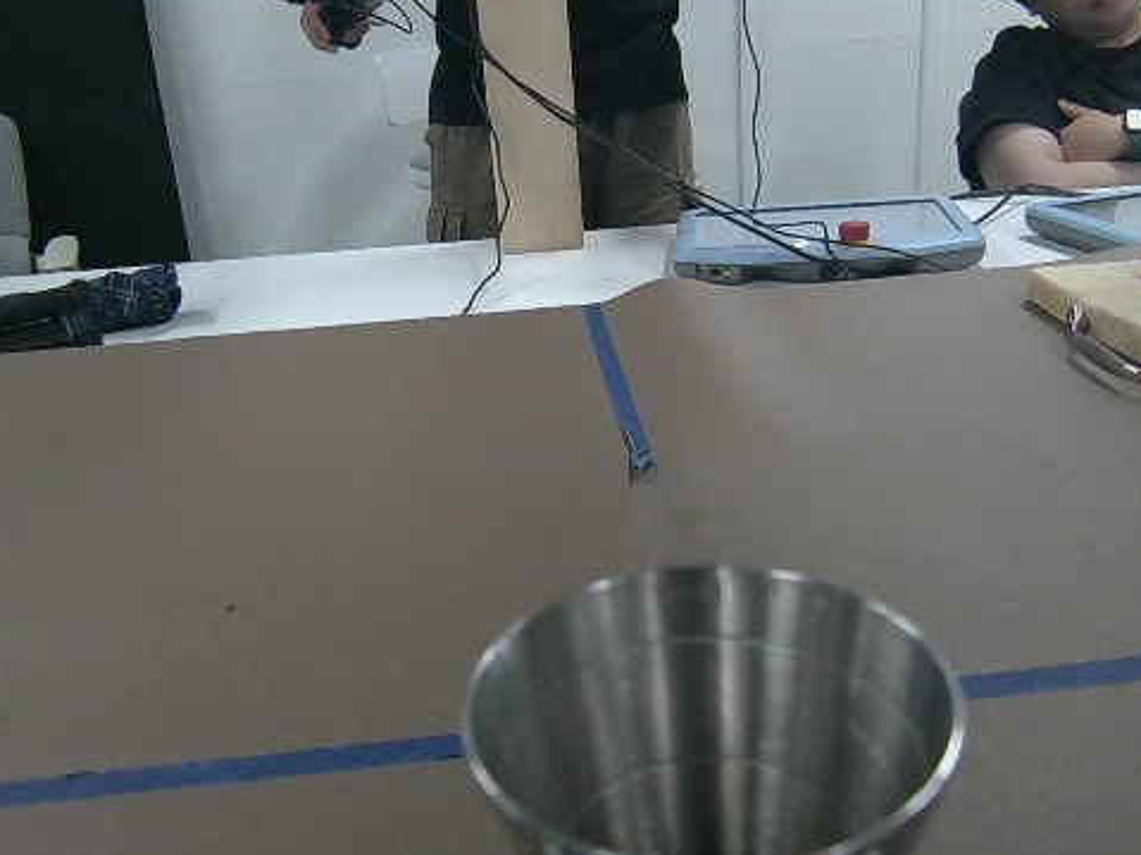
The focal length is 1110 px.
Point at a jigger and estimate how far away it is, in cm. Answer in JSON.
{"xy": [713, 751], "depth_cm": 14.3}
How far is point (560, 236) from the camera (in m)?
1.240
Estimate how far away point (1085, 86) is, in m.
1.630
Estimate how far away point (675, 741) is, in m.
0.142
